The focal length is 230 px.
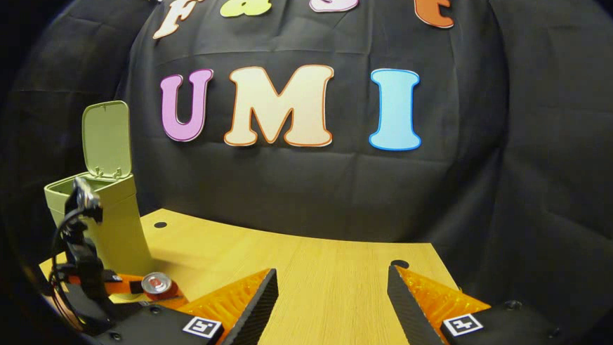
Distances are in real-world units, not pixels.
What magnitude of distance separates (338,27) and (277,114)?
1.435ft

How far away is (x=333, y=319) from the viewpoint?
0.383 meters

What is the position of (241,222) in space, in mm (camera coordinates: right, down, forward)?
(-251, 214, 808)

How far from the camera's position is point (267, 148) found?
0.742 metres

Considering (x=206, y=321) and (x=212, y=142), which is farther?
(x=212, y=142)

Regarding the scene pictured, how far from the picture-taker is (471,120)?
1.978 feet

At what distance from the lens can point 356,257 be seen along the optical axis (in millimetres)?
641

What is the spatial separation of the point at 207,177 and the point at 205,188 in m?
0.053

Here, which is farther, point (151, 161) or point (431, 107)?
point (151, 161)

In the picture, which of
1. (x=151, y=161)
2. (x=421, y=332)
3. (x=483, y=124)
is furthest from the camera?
(x=151, y=161)

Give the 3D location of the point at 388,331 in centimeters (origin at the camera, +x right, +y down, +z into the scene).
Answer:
(15.6, 38.0, 32.9)

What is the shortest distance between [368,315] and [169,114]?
1040mm

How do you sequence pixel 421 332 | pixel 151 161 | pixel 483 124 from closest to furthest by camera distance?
pixel 421 332, pixel 483 124, pixel 151 161

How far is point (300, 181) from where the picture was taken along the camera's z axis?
74.3cm

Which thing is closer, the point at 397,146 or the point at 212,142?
the point at 397,146

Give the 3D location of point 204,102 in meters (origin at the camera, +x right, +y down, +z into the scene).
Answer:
(-0.397, -0.296, 0.752)

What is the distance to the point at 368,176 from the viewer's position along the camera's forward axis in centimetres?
70.1

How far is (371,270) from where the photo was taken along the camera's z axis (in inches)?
22.44

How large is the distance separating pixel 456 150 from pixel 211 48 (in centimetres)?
103.7

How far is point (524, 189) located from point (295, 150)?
0.821 metres

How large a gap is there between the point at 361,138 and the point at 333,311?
0.572m

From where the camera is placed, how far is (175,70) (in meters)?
0.758

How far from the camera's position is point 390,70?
2.097ft
